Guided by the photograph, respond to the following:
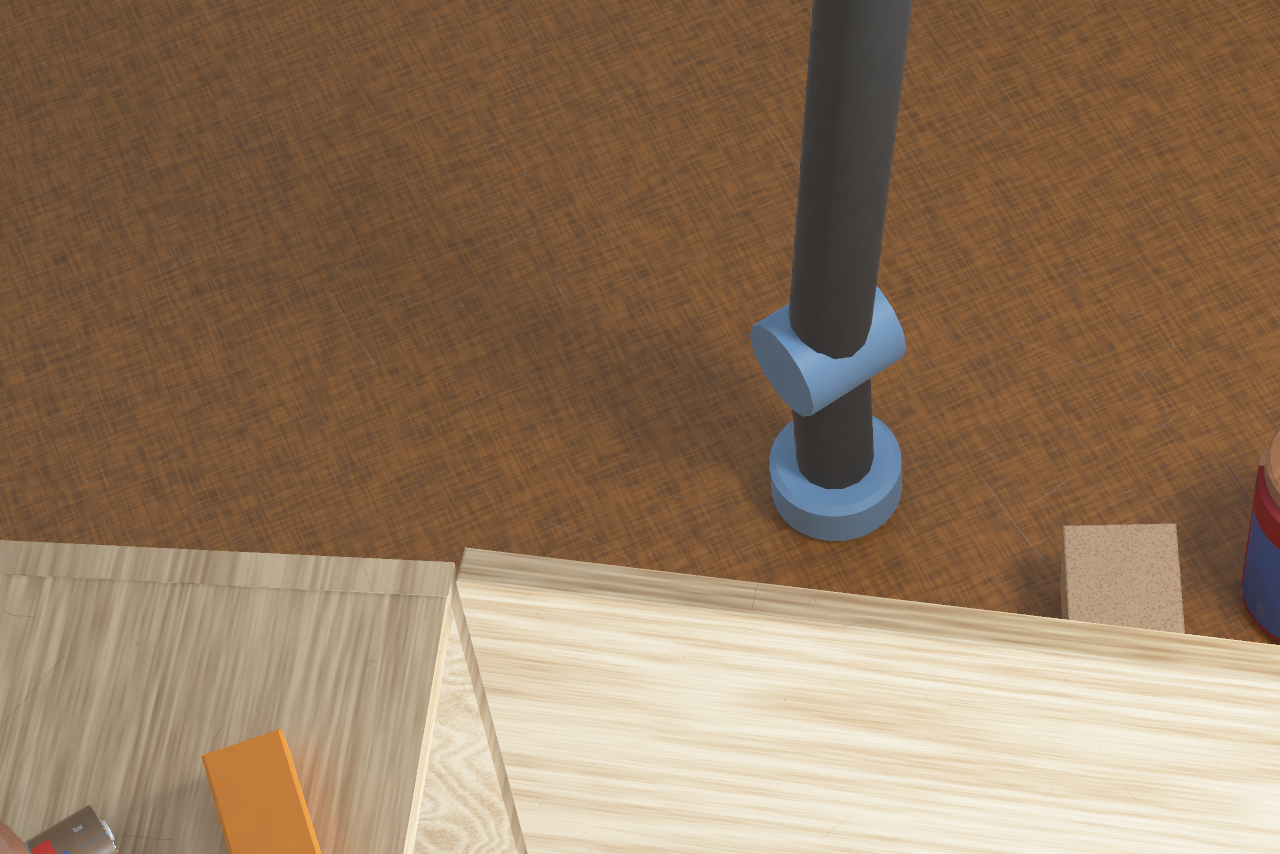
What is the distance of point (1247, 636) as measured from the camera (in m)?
1.73

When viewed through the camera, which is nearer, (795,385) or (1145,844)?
(1145,844)

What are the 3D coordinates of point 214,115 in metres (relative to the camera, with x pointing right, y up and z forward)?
(-0.284, 0.208, 2.017)

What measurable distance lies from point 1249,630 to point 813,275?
1.163 feet

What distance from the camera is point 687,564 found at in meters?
1.79

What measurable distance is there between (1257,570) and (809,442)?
26.1cm

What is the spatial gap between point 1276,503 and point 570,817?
0.59 m

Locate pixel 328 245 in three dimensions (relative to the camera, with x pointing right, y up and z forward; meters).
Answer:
(-0.200, 0.117, 1.946)

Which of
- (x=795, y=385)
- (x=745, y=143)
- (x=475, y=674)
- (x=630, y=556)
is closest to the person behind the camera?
(x=475, y=674)

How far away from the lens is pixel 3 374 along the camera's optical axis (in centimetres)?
191.1

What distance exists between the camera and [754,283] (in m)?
1.90

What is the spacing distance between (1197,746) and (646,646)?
7.57 inches

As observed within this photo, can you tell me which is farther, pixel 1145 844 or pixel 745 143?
pixel 745 143

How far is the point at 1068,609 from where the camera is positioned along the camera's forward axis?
5.484ft

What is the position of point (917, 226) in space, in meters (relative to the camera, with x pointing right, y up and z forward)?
(0.176, 0.127, 1.913)

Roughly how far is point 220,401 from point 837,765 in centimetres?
86.5

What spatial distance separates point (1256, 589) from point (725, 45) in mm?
549

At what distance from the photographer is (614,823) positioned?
3.850 feet

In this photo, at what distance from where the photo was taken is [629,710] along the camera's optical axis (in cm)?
109.4

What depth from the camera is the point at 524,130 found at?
6.517 feet

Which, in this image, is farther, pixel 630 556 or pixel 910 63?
pixel 910 63

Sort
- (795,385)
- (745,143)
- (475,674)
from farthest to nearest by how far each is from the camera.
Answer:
(745,143) → (795,385) → (475,674)

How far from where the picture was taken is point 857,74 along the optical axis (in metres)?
1.41
